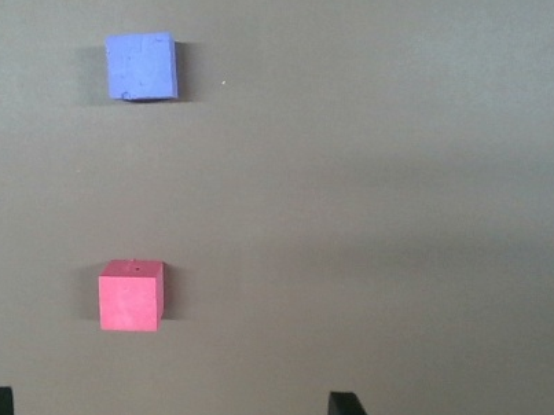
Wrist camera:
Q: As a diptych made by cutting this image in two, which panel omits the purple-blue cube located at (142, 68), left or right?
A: right
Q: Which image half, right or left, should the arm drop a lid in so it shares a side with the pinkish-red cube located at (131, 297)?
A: left
